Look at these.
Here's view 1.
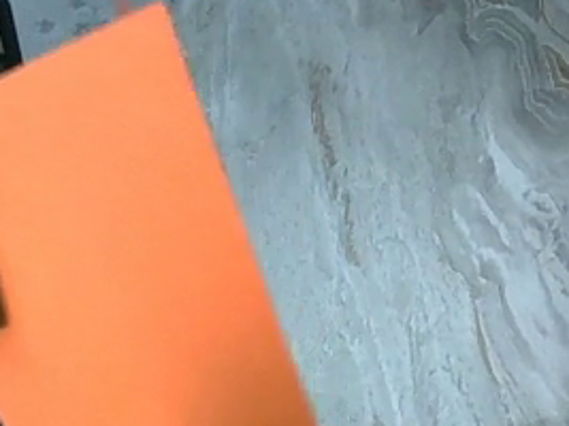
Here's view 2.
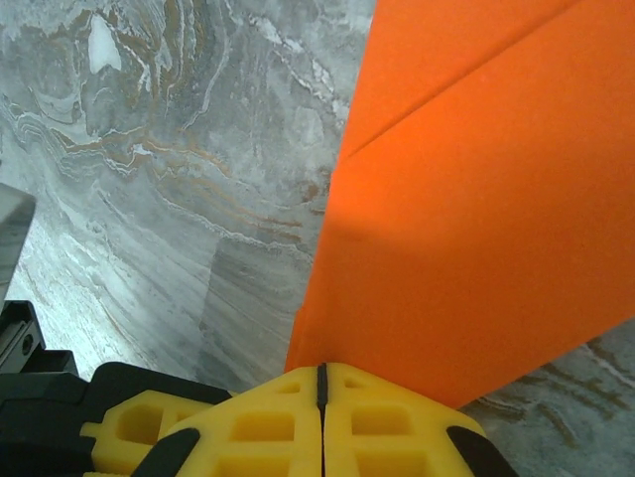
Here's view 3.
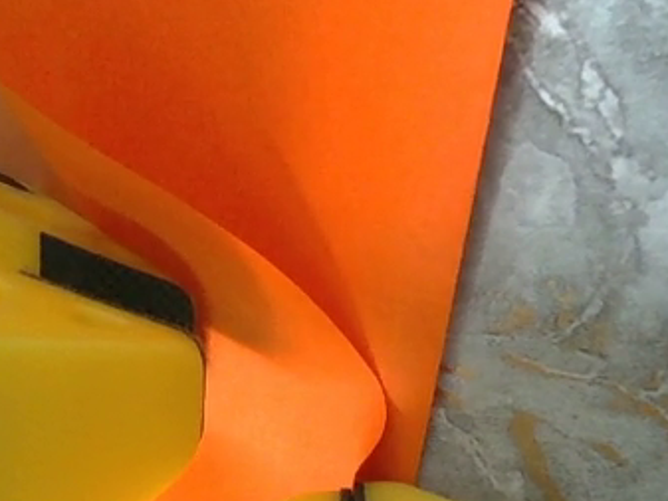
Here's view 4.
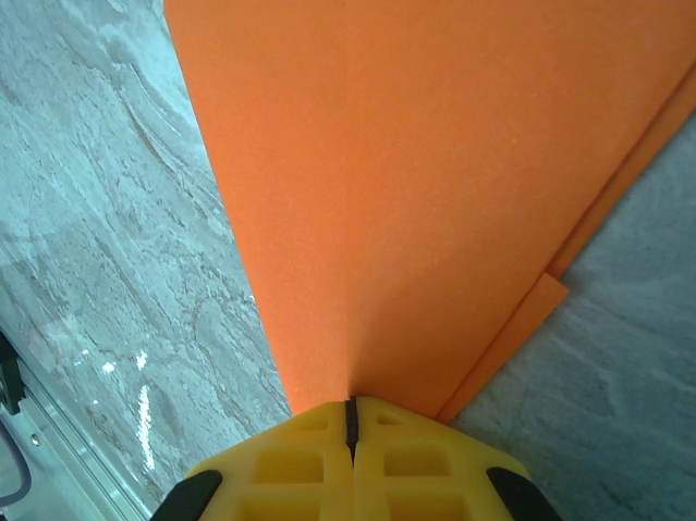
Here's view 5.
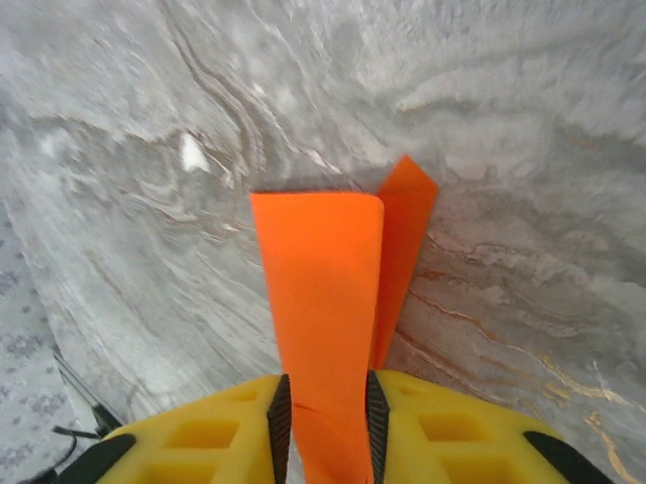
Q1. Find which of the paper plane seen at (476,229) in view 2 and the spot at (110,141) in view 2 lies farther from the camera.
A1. spot at (110,141) in view 2

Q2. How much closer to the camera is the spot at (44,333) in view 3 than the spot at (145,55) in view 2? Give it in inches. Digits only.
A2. 1.8

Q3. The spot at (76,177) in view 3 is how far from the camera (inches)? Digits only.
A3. 4.5

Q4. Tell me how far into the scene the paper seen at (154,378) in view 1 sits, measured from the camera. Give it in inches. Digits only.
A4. 4.3

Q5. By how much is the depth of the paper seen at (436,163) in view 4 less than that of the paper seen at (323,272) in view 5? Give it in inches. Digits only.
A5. 3.0

